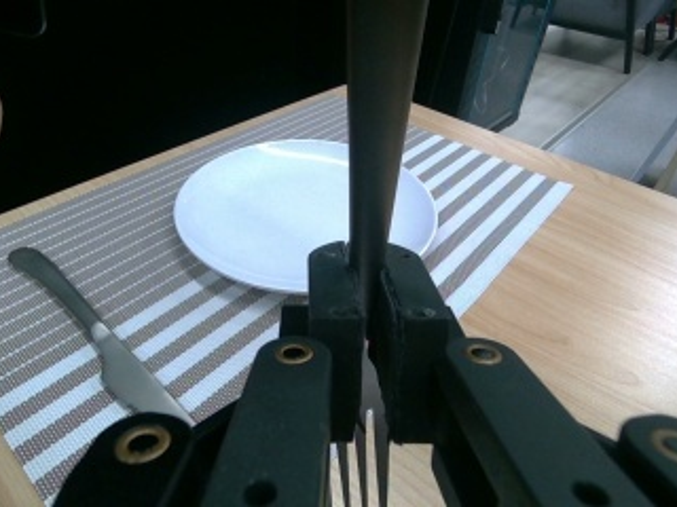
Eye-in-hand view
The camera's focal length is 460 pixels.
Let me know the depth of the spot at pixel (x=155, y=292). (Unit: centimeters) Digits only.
29.8
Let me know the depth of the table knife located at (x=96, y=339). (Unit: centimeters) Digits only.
26.2
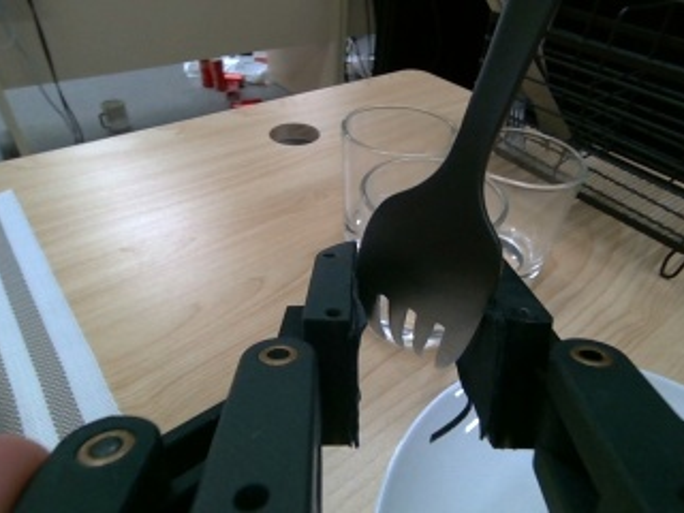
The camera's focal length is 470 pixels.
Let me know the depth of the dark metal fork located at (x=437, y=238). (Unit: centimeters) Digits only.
8.2
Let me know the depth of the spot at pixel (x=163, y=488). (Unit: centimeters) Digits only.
6.1
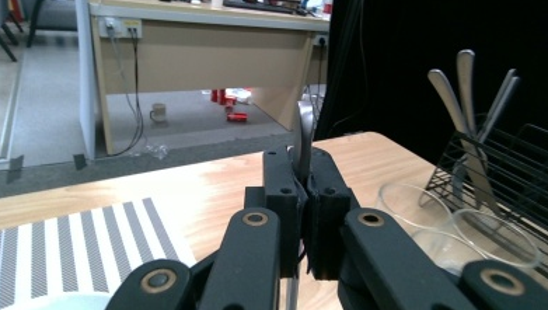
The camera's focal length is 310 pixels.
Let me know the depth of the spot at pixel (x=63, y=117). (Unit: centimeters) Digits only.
181.4
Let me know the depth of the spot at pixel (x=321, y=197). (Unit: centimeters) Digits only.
8.0
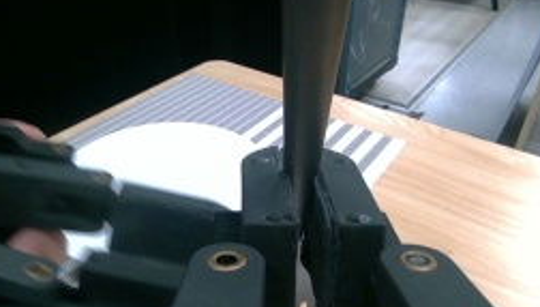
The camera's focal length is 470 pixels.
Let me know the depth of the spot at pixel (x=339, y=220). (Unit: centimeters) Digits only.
7.5
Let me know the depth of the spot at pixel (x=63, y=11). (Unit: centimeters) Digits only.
112.6
